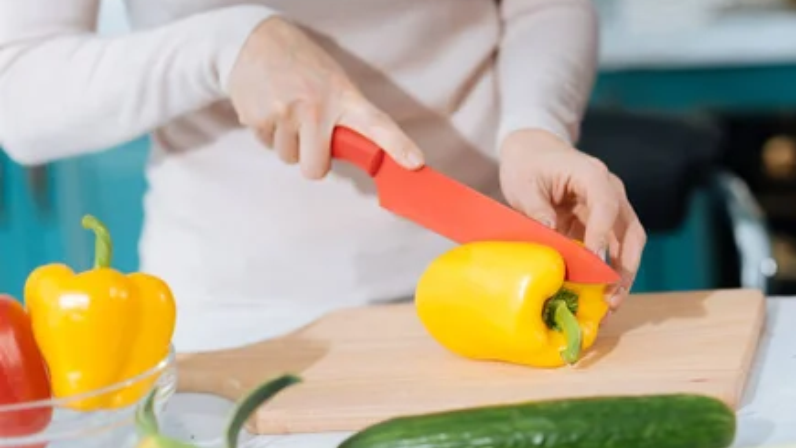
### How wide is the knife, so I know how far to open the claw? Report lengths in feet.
0.1 feet

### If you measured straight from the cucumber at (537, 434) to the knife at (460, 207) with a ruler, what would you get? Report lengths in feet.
0.9 feet

